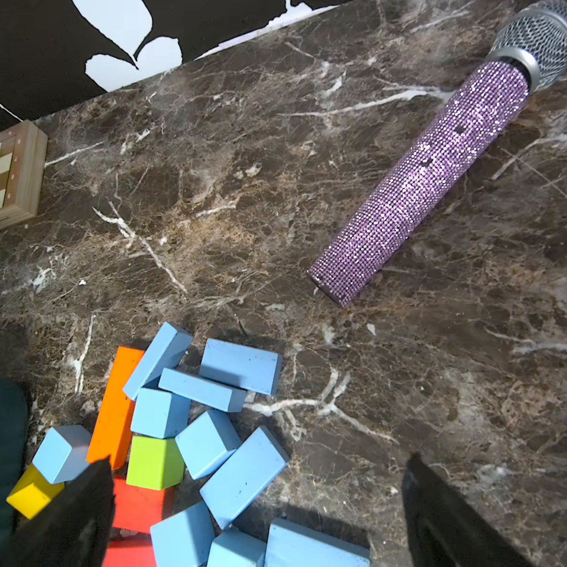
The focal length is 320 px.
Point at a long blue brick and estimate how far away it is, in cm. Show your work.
Pixel: (219, 396)
Edges: (160, 378), (243, 403)
Size in the image = sqrt((243 - 160)**2 + (403 - 378)**2) = 87 px
Physical size ~ 6.6 cm
Distance from the camera = focal length * physical size / size in the image = 320 * 6.6 / 87 = 24.3 cm
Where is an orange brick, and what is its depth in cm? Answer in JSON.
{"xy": [113, 433], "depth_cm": 26.0}
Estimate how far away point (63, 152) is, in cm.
41.7
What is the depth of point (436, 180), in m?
0.211
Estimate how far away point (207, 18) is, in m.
0.375
